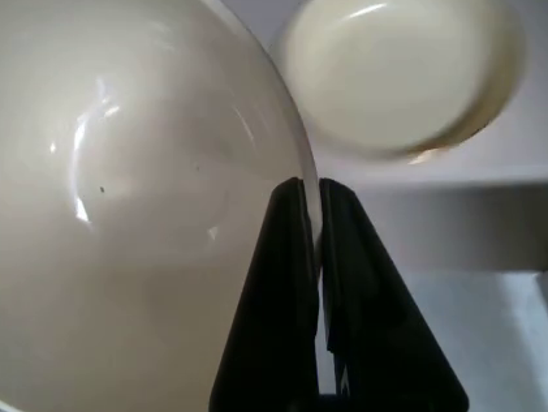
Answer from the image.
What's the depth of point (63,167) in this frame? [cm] 17.0 cm
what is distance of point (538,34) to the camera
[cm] 27.5 cm
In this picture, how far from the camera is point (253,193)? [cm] 15.2 cm
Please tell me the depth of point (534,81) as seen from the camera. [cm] 26.4 cm
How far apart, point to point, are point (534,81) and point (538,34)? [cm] 3.8 cm
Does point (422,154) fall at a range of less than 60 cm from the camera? yes
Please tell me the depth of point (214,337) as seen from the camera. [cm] 15.0 cm
